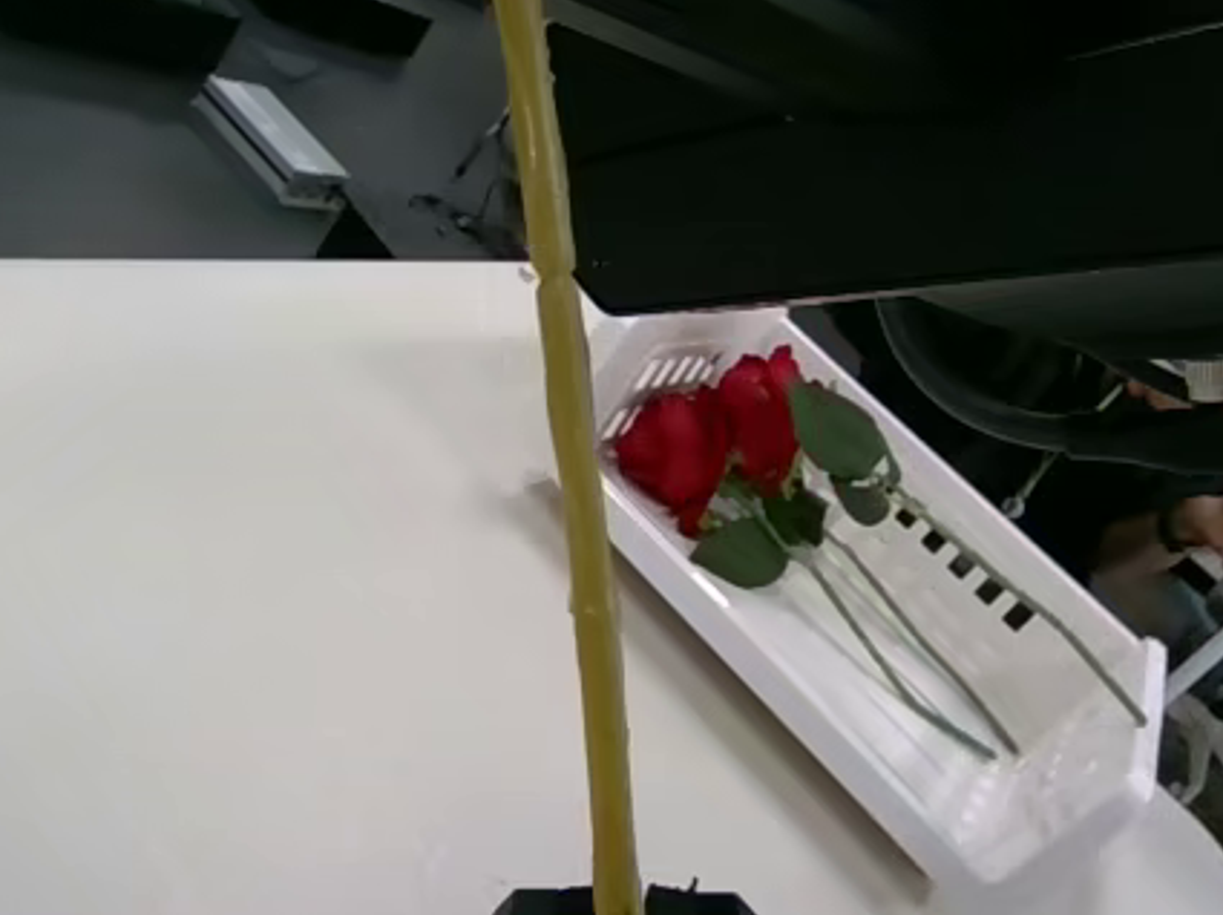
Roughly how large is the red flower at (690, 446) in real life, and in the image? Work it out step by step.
True size ≈ 7.0 cm
Endpoints: (647, 493), (724, 411)
Size in the image = √((724 - 647)² + (493 - 411)²) = 112 px
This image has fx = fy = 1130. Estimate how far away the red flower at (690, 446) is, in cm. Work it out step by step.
Depth = focal length · true size / size in the image = 1130 · 7.0 / 112 = 70.6 cm
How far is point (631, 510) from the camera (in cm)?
61.9
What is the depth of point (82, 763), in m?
0.345
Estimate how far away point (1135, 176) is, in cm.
10.0
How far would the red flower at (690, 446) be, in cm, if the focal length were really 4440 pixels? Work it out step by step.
Depth = focal length · true size / size in the image = 4440 · 7.0 / 112 = 277.5 cm
